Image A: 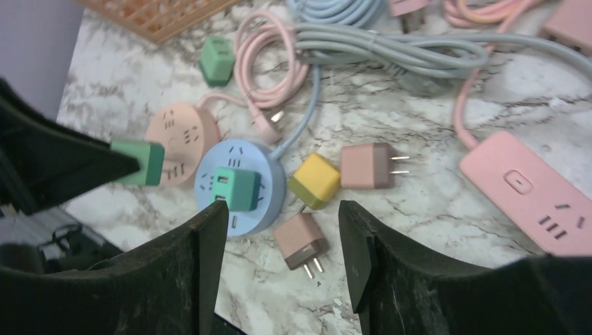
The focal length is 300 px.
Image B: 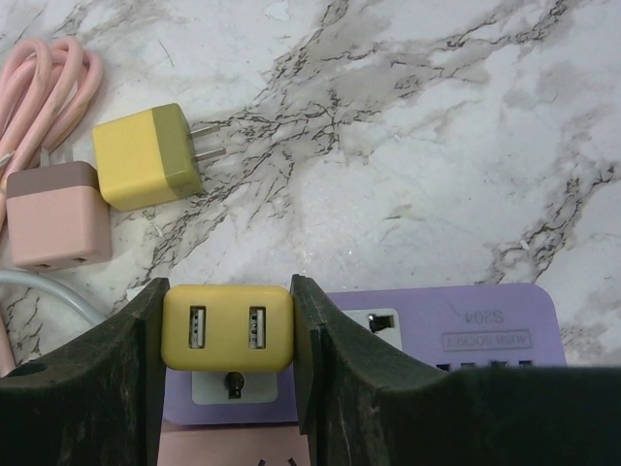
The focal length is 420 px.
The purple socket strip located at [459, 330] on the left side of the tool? no
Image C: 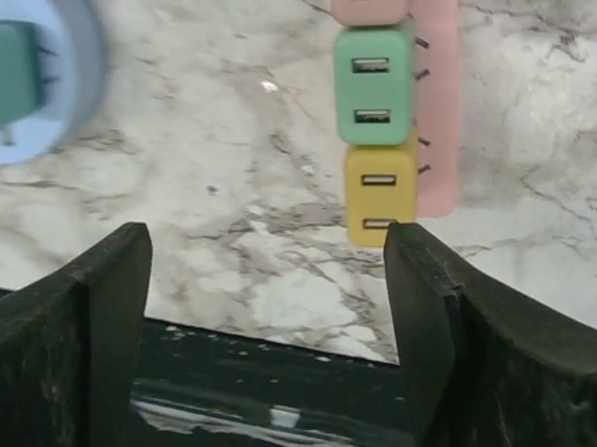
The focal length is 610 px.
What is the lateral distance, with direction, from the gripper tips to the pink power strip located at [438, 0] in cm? right 6.3
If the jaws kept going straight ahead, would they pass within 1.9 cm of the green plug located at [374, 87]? no
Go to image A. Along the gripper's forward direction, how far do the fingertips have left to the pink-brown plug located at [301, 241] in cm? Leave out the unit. 5.2
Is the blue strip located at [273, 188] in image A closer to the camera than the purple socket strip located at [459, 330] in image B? no
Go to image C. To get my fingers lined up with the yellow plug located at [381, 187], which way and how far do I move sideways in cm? right 3.7
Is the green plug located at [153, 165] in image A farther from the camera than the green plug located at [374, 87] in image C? yes
